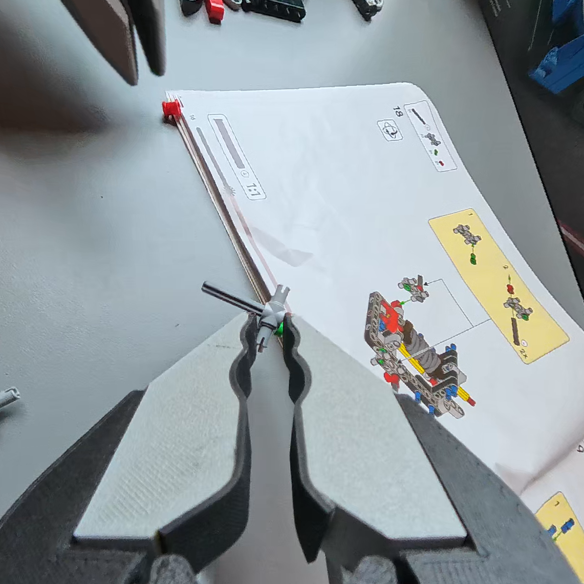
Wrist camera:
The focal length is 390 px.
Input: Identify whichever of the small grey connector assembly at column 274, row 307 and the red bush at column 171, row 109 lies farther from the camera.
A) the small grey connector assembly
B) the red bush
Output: B) the red bush
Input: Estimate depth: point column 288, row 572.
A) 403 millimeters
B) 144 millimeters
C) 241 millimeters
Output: B) 144 millimeters
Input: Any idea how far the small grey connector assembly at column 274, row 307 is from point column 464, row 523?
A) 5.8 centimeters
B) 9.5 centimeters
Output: B) 9.5 centimeters
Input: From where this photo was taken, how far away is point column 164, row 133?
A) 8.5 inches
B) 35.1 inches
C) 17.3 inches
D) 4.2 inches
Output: A) 8.5 inches
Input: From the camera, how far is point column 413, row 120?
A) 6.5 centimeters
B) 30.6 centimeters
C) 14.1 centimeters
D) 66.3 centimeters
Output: B) 30.6 centimeters
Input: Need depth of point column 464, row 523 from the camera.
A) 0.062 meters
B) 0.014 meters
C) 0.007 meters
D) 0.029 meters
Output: A) 0.062 meters
